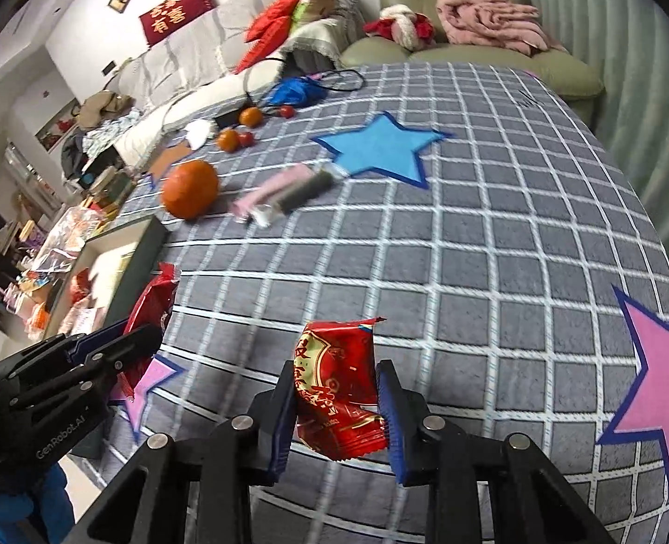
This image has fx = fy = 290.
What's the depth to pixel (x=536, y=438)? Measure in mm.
~114 millimetres

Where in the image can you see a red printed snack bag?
(x=336, y=391)

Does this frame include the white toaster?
No

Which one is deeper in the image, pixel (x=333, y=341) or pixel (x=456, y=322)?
Pixel (x=456, y=322)

